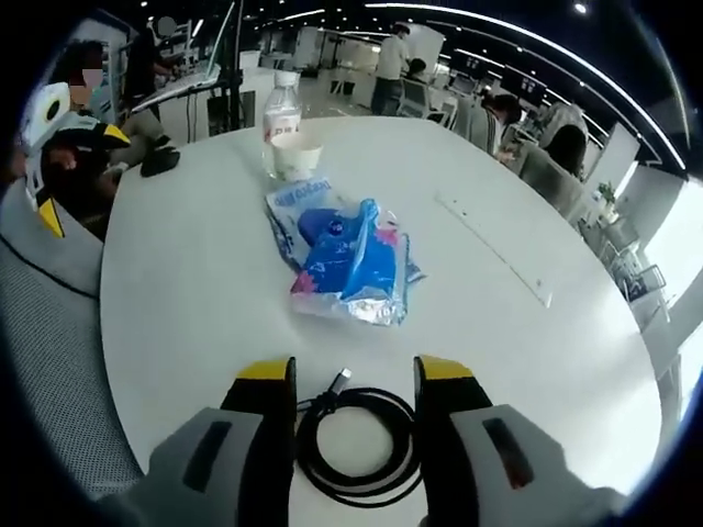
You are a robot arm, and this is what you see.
What is the Euclidean distance between the spot at (292, 325) and the spot at (488, 368)?
(a) 47 mm
(b) 217 mm
(c) 466 mm
(d) 101 mm

(b)

How far is the spot at (225, 301) from where the picture was taken?
(a) 453 mm
(b) 995 mm
(c) 206 mm

(c)

How much farther than the spot at (395, 370) is the spot at (278, 234) from the camera?
(a) 71 mm
(b) 139 mm
(c) 275 mm

(a)

Estimate the camera's range to the spot at (488, 368).
(a) 128 mm
(b) 78 mm
(c) 209 mm

(c)

Find the real distance, not the image one, between the spot at (225, 301) and the spot at (395, 370).
(a) 180 mm
(b) 388 mm
(c) 264 mm
(d) 570 mm

(a)

Say whether the spot at (292, 325) is located less than 500 mm from the camera that shot this.
(a) No
(b) Yes

(b)

If I'm looking through this camera, how far away is the spot at (522, 412)?
(a) 369 mm
(b) 173 mm

(b)

Find the depth of the spot at (502, 370).
(a) 209 mm
(b) 50 mm
(c) 102 mm
(d) 25 mm

(a)

